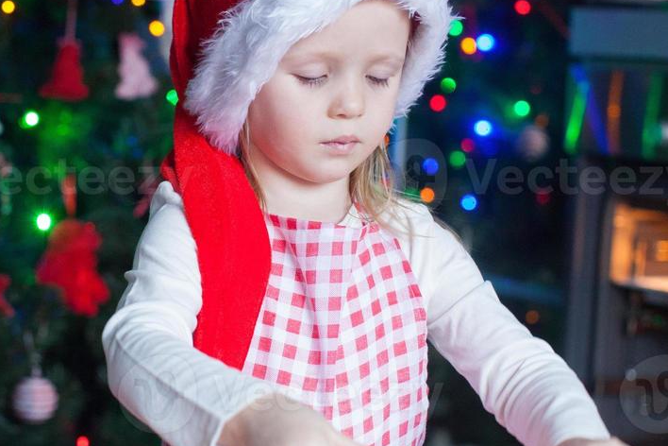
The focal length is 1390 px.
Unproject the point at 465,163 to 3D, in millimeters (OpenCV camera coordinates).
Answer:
(258, -116, 2778)

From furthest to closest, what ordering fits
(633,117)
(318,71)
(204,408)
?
(633,117) > (318,71) > (204,408)

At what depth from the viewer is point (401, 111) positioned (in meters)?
1.47

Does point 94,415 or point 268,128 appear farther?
point 94,415

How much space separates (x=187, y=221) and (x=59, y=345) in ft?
4.99

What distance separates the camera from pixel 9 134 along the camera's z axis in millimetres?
2754

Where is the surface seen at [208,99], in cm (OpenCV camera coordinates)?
(-12, -12, 135)

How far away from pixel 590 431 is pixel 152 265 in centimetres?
43

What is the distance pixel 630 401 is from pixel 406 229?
122cm

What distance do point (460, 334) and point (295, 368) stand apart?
0.17m

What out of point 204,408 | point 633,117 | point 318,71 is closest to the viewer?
point 204,408

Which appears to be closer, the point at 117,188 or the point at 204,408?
the point at 204,408

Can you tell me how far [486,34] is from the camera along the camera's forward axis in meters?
2.75

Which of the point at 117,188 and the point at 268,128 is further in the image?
the point at 117,188

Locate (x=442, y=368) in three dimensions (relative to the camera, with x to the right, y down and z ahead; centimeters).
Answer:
(22, 30, 291)

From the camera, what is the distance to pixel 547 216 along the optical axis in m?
2.65

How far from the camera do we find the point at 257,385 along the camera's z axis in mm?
1040

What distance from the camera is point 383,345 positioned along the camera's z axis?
1429 millimetres

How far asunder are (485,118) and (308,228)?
1.40 m

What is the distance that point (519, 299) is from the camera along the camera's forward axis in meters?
2.71

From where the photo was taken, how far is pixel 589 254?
2.57 metres

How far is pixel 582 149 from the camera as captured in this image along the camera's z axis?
2.57 meters

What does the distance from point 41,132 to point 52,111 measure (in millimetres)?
47
